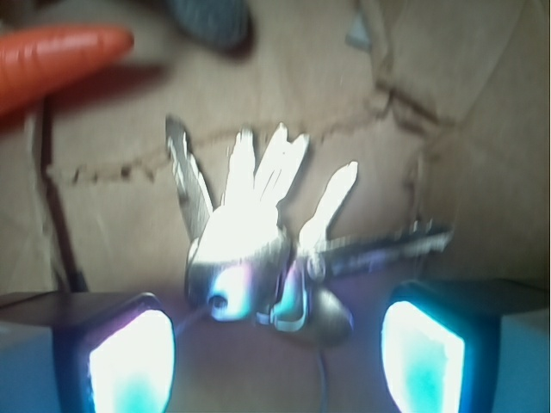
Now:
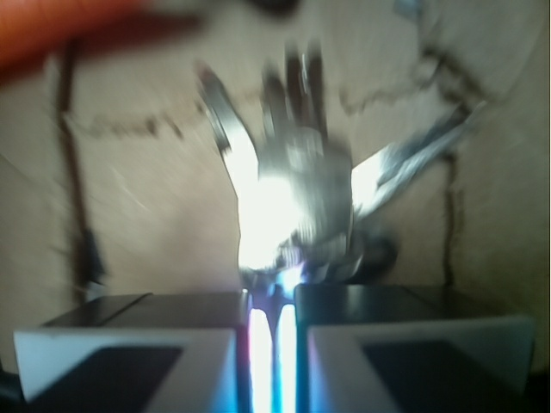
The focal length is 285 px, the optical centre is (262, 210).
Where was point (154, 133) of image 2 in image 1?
[130, 180]
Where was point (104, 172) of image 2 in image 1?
[87, 219]
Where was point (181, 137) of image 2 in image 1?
[153, 181]
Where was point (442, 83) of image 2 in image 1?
[396, 112]
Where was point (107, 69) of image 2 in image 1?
[82, 121]
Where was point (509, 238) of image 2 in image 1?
[476, 258]
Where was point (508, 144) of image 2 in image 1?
[470, 164]
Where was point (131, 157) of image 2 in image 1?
[110, 204]
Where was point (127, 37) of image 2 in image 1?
[98, 89]
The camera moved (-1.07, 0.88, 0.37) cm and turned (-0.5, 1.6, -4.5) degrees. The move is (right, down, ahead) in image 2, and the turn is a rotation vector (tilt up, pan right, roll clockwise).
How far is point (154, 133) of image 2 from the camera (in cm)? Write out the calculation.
Same point in image 1: (130, 180)
Lens distortion: small
Without the rotation = (130, 180) rotated by (0.5, -1.6, 4.5) degrees = (123, 166)
Disparity in y = 166 − 133 = 33 px
Pixels from centre = 166 − 210 = -44 px
Depth = (focal length × move down − pixels from centre × move ahead) / disparity = (285 × 0.88 − (-44) × 0.37) / 33 = (250.8 − (-16.28)) / 33 = 267.08 / 33 = 8.1 cm
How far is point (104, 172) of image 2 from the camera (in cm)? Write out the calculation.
Same point in image 1: (87, 219)
Lens distortion: small
Without the rotation = (87, 219) rotated by (0.5, -1.6, 4.5) degrees = (76, 202)
Disparity in y = 202 − 172 = 30 px
Pixels from centre = 202 − 210 = -8 px
Depth = (focal length × move down − pixels from centre × move ahead) / disparity = (285 × 0.88 − (-8) × 0.37) / 30 = (250.8 − (-2.96)) / 30 = 253.76 / 30 = 8.5 cm
